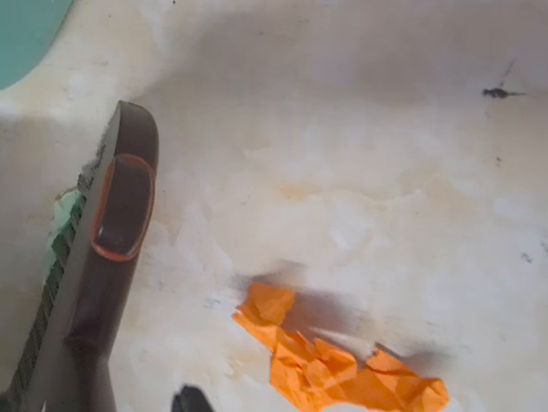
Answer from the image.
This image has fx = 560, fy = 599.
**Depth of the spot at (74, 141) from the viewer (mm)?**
Approximately 273 mm.

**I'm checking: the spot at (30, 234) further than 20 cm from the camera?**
yes

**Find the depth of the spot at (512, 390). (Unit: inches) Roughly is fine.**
That's 10 in.

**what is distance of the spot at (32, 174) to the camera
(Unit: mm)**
It's 275 mm away.

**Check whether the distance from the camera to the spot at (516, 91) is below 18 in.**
yes

